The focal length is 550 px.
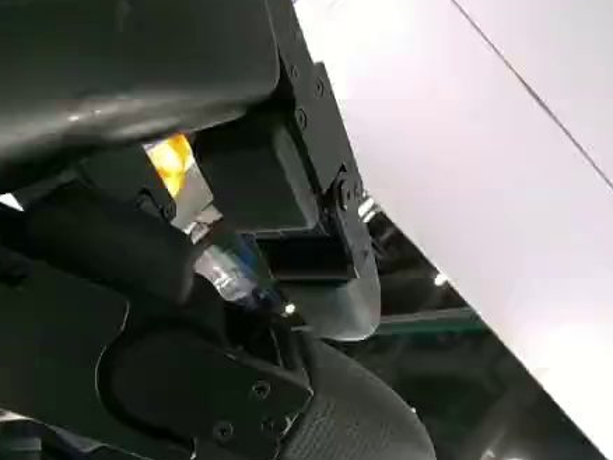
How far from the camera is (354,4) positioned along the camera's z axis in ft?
1.989

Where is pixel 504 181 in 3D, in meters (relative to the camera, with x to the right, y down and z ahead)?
(0.223, -0.055, 0.630)

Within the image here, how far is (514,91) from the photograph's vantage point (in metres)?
0.554

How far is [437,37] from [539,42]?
104 mm

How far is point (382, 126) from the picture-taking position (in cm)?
69.8

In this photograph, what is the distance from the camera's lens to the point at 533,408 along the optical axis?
2709mm

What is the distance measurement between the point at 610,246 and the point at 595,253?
22 millimetres

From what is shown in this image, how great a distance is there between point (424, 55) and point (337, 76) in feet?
0.430

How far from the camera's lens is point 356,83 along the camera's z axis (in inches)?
26.75

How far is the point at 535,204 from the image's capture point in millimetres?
625

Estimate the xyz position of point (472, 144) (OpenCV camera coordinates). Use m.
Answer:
(0.186, -0.096, 0.628)

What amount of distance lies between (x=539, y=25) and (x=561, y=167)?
150 millimetres

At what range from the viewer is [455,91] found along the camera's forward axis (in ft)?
1.959

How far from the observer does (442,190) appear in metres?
0.701

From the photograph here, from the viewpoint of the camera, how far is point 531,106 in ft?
1.812

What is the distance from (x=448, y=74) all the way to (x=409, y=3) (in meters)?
0.084

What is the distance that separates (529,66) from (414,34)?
0.124 metres

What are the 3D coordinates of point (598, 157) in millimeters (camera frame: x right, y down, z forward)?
(282, -71, 542)
